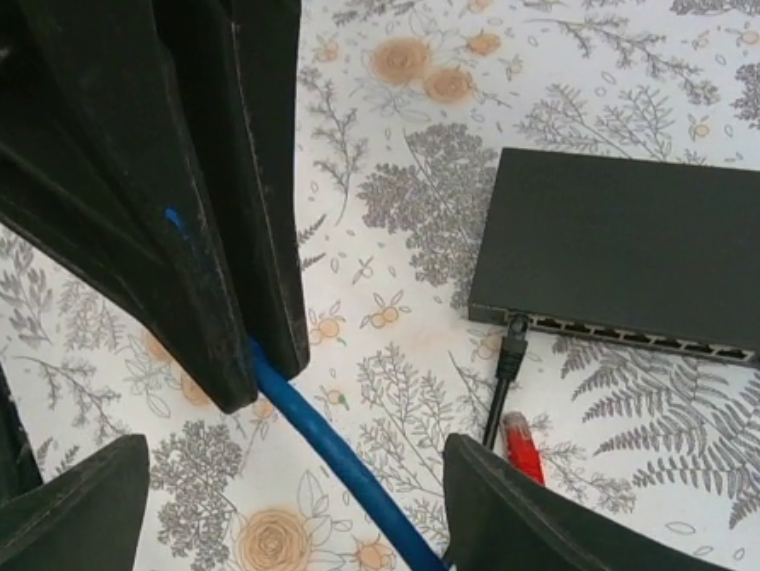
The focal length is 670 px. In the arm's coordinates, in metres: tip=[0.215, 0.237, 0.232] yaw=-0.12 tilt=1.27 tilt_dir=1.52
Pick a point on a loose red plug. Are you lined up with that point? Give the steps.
Loose red plug: at (525, 445)
Going straight down, the gripper lands at: (294, 449)
Gap right in the picture ~ 0.070 m
Gap up in the picture ~ 0.051 m
Picture right, in the arm's axes = (cos(yaw), sin(yaw)) = (cos(-0.12), sin(-0.12)) = (0.993, -0.120)
Picture up, in the arm's axes = (-sin(yaw), cos(yaw)) = (0.120, 0.993)
Move = gap right * picture right + gap up * picture up = 0.070 * (0.993, -0.120) + 0.051 * (0.120, 0.993) = (0.076, 0.042) m
Goal = tip + move = (0.215, 0.237) + (0.076, 0.042) = (0.291, 0.279) m
Length of the move = sqrt(0.076**2 + 0.042**2) = 0.087 m
Lined up (within 0.02 m)? 0.087 >= 0.02, so no
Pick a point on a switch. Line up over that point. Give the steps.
Switch: at (650, 254)
Going straight down, the gripper lands at: (294, 449)
Gap right in the picture ~ 0.142 m
Gap up in the picture ~ 0.143 m
Picture right, in the arm's axes = (cos(yaw), sin(yaw)) = (cos(-0.12), sin(-0.12)) = (0.993, -0.120)
Picture up, in the arm's axes = (-sin(yaw), cos(yaw)) = (0.120, 0.993)
Move = gap right * picture right + gap up * picture up = 0.142 * (0.993, -0.120) + 0.143 * (0.120, 0.993) = (0.158, 0.125) m
Goal = tip + move = (0.215, 0.237) + (0.158, 0.125) = (0.373, 0.362) m
Length of the move = sqrt(0.158**2 + 0.125**2) = 0.201 m
Lined up already (within 0.02 m)? 0.201 >= 0.02, so no
